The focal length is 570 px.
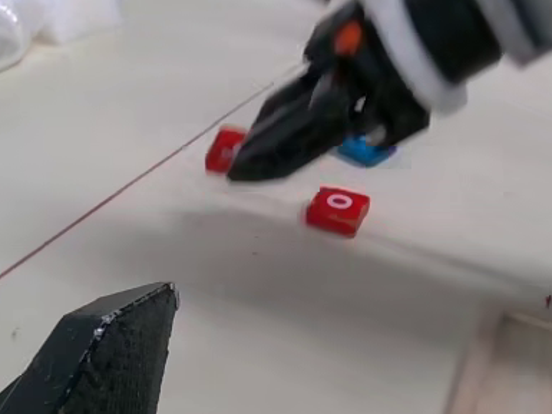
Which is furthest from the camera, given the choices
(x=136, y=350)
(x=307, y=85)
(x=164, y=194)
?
(x=164, y=194)

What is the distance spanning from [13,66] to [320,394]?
1.248 ft

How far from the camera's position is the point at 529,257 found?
29.4 cm

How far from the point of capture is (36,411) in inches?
2.42

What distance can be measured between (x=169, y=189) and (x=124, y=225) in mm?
41

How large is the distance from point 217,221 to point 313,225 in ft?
0.170

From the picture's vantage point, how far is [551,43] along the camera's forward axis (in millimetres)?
210

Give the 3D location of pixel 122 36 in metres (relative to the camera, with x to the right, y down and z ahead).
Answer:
(-0.135, -0.150, 0.532)

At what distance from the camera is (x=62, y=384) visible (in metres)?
0.065

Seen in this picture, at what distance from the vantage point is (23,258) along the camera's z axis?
279 mm

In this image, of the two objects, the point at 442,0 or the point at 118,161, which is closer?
the point at 442,0

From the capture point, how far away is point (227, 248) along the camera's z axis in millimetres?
290

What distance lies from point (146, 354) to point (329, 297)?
184 millimetres

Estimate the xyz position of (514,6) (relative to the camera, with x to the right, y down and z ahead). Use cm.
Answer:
(8.6, -7.3, 20.7)

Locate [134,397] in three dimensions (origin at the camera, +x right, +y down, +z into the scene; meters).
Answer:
(-0.020, 0.027, 0.079)

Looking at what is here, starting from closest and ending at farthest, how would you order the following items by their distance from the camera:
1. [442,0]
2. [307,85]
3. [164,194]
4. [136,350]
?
[136,350] < [442,0] < [307,85] < [164,194]

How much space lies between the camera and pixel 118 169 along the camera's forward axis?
0.347 metres

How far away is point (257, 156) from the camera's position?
0.889 ft

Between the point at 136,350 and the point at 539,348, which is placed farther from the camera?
the point at 539,348

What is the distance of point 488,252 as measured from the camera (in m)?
0.297

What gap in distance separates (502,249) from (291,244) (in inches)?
4.52

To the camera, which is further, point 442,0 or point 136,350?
point 442,0
